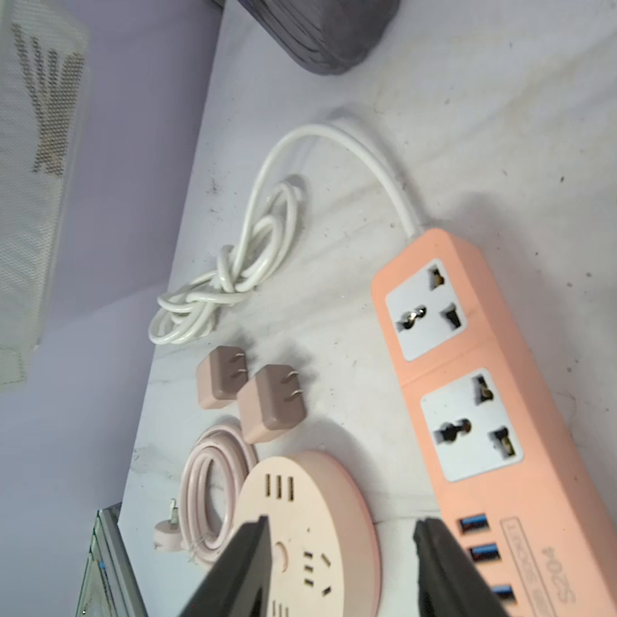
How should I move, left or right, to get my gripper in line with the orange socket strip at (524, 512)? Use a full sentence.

To line up with the orange socket strip at (524, 512), the gripper must shift right.

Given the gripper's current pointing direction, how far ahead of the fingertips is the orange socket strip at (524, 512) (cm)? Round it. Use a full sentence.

Only counting the approach direction, the orange socket strip at (524, 512) is forward of the fingertip plane by 3cm.

